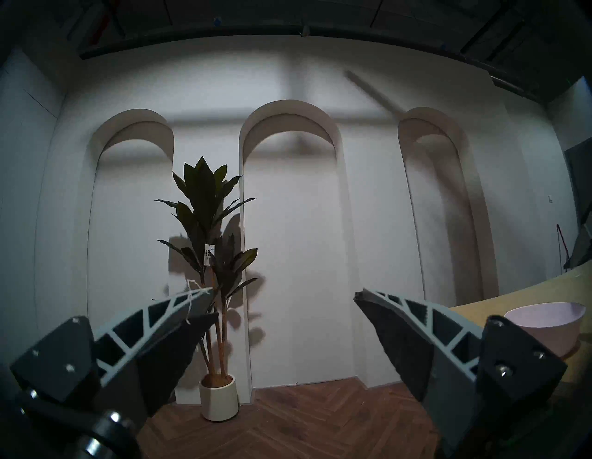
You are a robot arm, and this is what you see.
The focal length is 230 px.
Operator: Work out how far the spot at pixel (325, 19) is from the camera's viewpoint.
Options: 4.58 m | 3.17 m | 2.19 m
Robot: 3.17 m
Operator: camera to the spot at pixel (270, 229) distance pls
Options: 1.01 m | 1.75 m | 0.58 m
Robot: 1.75 m
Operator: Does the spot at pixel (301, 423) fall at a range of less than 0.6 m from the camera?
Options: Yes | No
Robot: No
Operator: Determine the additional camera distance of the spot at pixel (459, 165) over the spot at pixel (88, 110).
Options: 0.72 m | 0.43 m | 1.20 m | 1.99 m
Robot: 0.43 m
